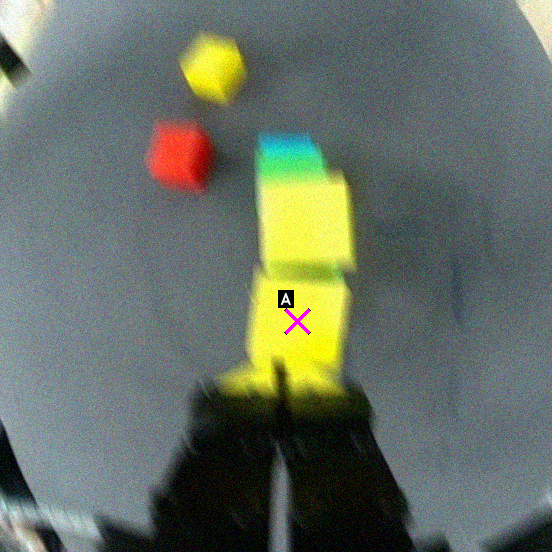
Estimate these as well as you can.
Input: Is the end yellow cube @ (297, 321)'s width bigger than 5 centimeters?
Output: nope
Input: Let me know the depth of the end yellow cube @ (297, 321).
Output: 9.3 centimeters
